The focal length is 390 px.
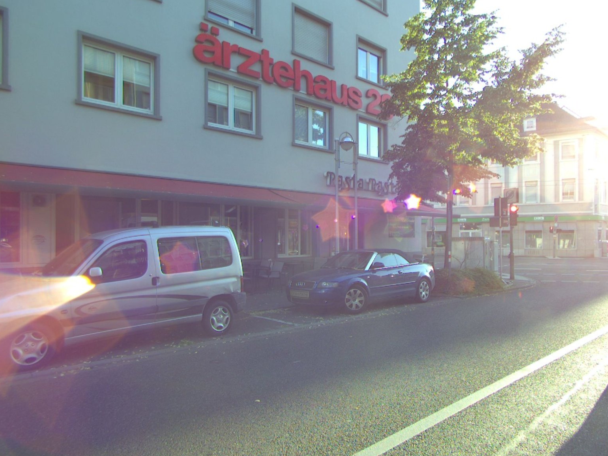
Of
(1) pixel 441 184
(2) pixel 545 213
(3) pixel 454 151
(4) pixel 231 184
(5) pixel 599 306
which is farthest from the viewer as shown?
(2) pixel 545 213

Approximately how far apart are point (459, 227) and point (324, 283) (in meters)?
37.2

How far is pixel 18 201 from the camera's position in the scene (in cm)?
825

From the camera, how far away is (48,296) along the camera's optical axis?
14.9ft

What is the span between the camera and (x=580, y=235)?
37585 mm

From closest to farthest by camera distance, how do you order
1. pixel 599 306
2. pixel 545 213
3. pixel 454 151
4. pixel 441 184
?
pixel 599 306 → pixel 454 151 → pixel 441 184 → pixel 545 213

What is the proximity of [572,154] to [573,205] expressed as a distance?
15.2ft

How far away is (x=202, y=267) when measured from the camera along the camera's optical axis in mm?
6130

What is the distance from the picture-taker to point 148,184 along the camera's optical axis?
8724 mm

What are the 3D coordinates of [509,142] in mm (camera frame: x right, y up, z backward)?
(6011, 2404, -11905)

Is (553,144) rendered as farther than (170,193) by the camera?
Yes

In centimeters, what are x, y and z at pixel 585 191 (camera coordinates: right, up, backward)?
(2567, 318, -3748)

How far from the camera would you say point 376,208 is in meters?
13.5

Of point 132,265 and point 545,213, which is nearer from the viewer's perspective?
point 132,265

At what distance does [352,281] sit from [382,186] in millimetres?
8644

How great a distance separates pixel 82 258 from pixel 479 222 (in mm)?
41595

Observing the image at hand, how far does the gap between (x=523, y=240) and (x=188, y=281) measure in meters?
40.6

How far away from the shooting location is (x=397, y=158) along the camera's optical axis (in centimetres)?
1383

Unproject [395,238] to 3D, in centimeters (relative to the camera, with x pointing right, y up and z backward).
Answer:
(402, -43, -1749)

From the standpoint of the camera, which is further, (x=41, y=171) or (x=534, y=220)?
(x=534, y=220)

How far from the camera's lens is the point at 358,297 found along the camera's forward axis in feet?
27.9

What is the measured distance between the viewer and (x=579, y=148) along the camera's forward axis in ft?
124

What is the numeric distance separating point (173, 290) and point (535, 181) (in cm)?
4155
